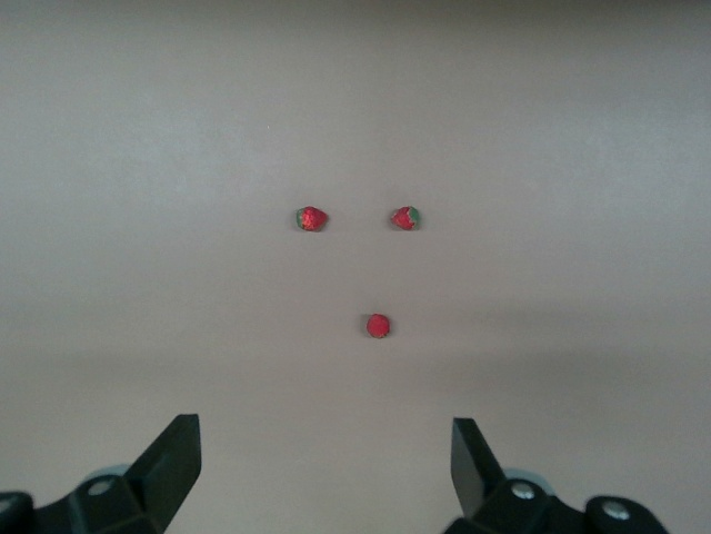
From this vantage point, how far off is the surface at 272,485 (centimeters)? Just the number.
64.2
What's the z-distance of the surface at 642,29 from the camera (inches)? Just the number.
21.4
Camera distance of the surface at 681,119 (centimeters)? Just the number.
55.9
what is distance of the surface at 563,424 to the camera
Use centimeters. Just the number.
62.0
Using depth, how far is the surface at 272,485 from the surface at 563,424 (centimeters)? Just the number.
43.9
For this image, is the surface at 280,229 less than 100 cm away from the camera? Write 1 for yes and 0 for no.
1
